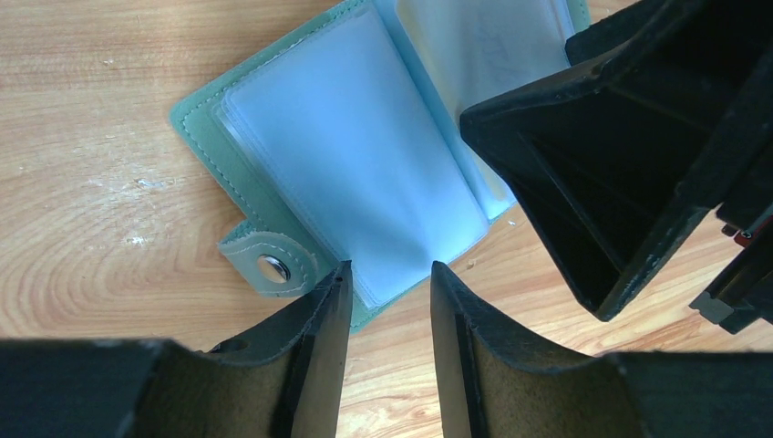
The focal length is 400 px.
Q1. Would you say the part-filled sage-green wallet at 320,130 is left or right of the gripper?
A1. Left.

